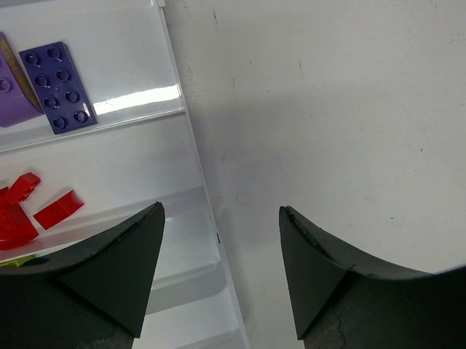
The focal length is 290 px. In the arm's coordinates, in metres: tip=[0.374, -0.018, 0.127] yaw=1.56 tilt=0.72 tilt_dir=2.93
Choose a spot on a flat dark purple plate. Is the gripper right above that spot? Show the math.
Flat dark purple plate: at (57, 87)
Where the gripper would land: (204, 174)
Error right in the picture ≈ -0.113 m
Error up in the picture ≈ 0.072 m
Picture right, in the arm's axes = (cos(yaw), sin(yaw)) = (cos(1.56), sin(1.56)) = (0.011, 1.000)
Picture up, in the arm's axes = (-sin(yaw), cos(yaw)) = (-1.000, 0.011)
Move = error right × picture right + error up × picture up = -0.113 × (0.011, 1.000) + 0.072 × (-1.000, 0.011) = (-0.073, -0.112) m
Target = tip + move = (0.374, -0.018) + (-0.073, -0.112) = (0.301, -0.130) m
Length of the move = √((-0.073)² + (-0.112)²) = 0.134 m
Lined up (within 0.02 m)? 0.134 ≥ 0.02, so no
